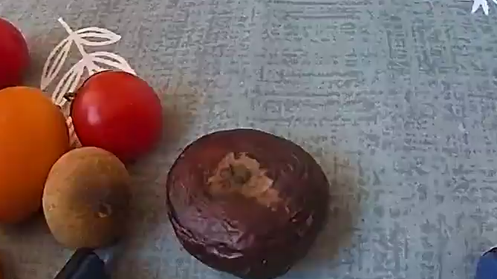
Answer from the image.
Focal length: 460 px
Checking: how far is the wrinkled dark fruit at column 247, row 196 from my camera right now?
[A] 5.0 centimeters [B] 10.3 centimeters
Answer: B
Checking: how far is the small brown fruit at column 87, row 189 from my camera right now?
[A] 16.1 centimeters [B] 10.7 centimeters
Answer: B
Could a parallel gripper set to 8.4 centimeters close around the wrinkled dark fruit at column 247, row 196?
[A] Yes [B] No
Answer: A
